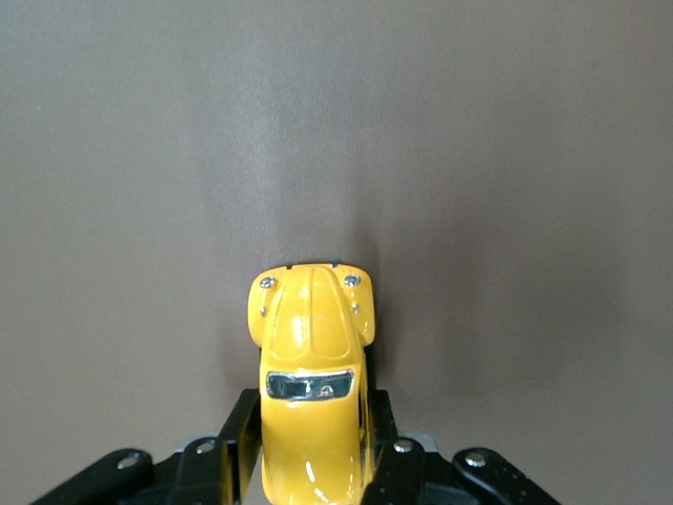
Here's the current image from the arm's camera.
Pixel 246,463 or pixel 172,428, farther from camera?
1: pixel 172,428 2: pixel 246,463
1: pixel 172,428
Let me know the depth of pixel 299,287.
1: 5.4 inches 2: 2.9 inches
1: 5.4 inches
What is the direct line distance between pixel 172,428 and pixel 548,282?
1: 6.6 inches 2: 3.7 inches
1: 6.6 inches
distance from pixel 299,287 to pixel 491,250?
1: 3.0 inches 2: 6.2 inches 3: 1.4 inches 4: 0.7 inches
1: 3.0 inches
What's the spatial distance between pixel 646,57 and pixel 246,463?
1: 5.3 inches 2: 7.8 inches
2: 7.8 inches
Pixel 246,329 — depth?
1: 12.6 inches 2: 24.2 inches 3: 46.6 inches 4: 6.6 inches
4: 6.6 inches
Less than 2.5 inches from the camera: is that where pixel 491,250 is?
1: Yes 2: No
2: No
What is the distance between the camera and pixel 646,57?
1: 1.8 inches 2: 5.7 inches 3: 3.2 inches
2: 5.7 inches
